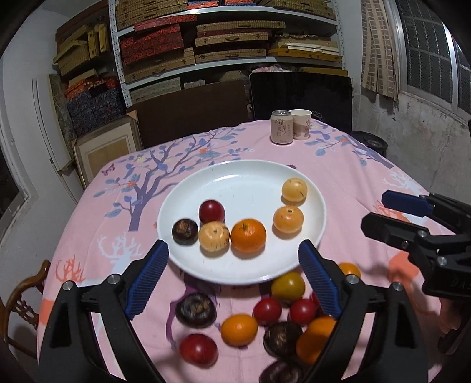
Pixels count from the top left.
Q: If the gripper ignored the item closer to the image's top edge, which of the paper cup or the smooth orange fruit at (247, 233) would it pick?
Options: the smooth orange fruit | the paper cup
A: the smooth orange fruit
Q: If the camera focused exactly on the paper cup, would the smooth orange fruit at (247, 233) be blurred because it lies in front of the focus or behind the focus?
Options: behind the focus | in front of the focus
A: in front of the focus
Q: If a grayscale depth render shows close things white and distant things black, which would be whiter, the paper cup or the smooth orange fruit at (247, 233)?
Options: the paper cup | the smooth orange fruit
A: the smooth orange fruit
